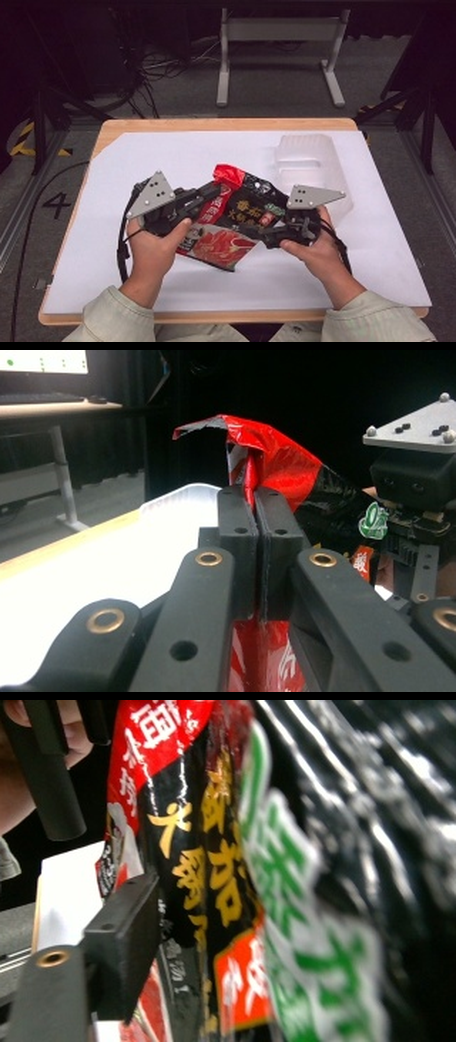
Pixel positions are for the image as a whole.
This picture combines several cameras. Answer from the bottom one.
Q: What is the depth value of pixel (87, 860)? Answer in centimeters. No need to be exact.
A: about 43cm
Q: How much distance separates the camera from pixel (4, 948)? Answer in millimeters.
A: about 1323mm
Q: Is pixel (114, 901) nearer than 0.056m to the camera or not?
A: no
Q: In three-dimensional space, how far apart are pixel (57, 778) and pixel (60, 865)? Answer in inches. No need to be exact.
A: about 11in
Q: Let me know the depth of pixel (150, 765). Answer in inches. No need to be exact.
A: about 5in
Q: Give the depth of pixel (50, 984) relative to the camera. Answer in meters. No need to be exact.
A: about 0.06m
